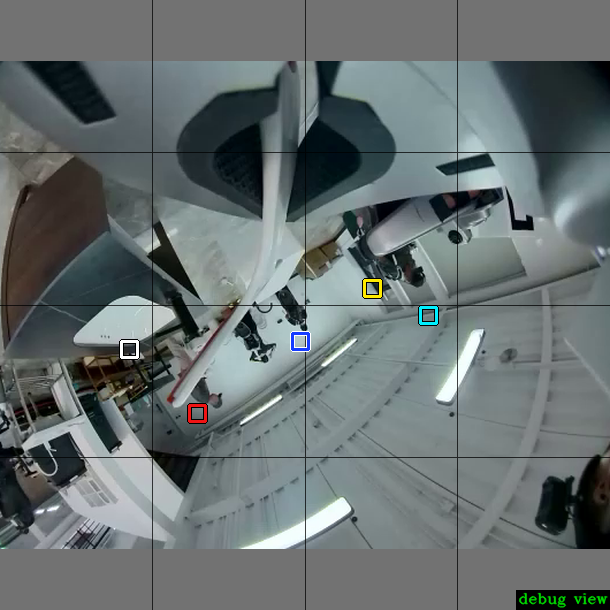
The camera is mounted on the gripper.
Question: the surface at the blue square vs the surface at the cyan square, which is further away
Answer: The surface at the blue square.

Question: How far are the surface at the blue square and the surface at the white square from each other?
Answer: ~4.80m.

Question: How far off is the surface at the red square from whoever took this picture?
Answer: ~3.96m.

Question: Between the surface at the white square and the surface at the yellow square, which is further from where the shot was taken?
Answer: The surface at the yellow square.

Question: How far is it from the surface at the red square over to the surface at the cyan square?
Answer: ~6.45m.

